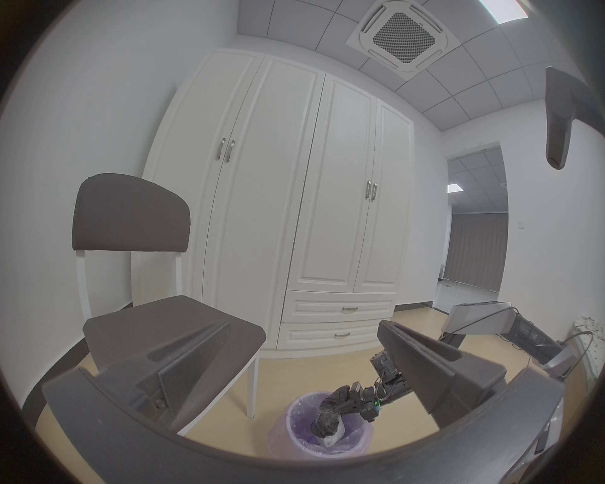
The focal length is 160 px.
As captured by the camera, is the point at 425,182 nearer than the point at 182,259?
No

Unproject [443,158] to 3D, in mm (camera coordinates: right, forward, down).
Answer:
(2282, 1923, -1364)

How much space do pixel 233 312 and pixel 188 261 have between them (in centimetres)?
32.1

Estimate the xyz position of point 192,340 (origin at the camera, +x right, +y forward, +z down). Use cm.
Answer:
(-5.2, 6.1, 4.6)

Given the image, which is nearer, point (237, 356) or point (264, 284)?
point (237, 356)

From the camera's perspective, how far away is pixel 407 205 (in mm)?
987

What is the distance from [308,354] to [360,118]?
149.0 cm

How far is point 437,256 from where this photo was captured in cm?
199.8

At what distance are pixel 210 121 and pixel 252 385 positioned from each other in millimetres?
1103

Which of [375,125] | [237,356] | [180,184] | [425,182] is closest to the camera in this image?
[237,356]

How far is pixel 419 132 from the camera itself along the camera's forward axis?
172.3 cm

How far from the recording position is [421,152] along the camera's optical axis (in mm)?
1745

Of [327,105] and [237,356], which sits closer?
[237,356]

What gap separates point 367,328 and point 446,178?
8.604 ft

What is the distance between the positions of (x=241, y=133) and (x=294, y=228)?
533mm

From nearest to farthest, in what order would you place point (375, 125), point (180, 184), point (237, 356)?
point (237, 356) < point (180, 184) < point (375, 125)

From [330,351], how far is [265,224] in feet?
2.85

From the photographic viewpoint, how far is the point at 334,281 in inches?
34.19

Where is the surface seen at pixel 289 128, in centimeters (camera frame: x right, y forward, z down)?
(-6.7, 72.3, -58.0)

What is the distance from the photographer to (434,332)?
1.25 m

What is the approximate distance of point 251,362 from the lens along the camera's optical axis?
38.2cm

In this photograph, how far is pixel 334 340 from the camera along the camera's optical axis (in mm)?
910

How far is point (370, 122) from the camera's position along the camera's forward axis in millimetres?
855
